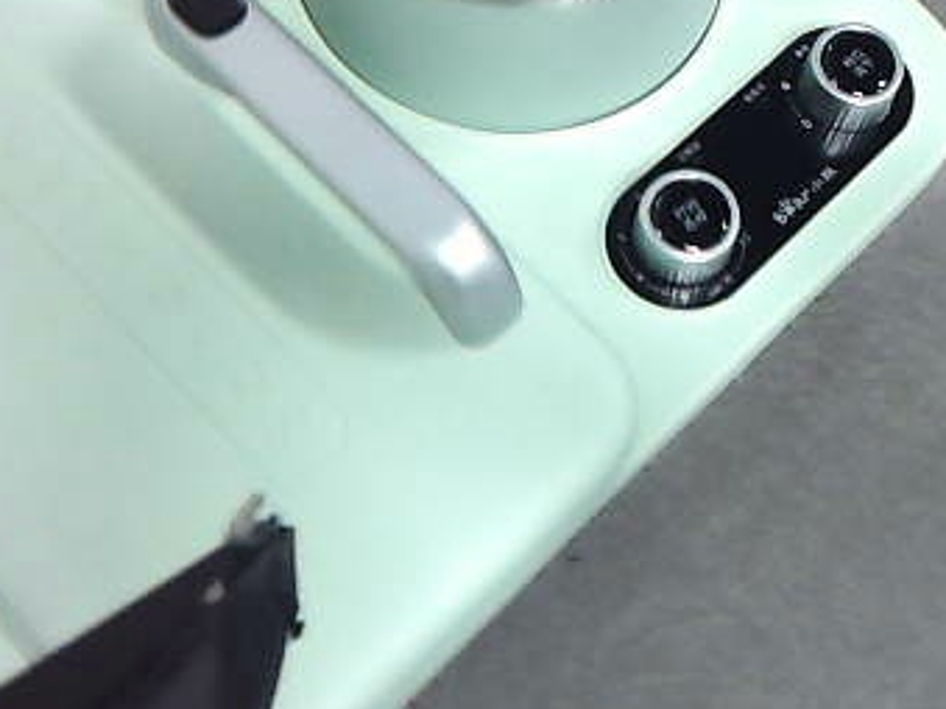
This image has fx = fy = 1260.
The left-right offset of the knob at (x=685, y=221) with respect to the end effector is 0.3 inches to the right.
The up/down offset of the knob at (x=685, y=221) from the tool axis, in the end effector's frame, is 2.4 inches down.
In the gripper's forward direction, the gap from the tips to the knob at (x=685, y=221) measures 10.9 inches.
